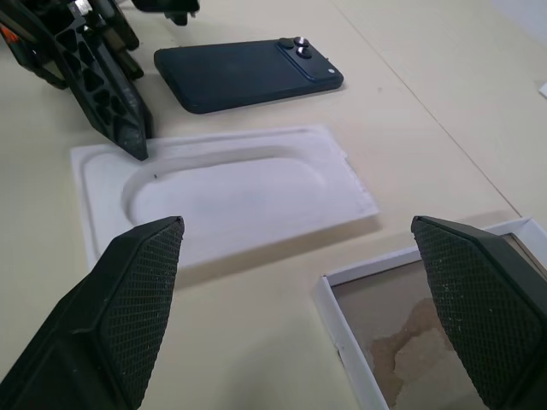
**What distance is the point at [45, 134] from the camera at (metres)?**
Estimated at 0.207 m.

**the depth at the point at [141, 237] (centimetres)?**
Close to 7.5 cm.

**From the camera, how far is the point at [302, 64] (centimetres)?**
I'd say 30.6 cm.

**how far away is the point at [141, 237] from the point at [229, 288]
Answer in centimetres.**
Somewhere around 10.4 cm.

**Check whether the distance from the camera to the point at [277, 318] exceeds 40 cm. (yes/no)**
no

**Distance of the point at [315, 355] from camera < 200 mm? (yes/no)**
yes

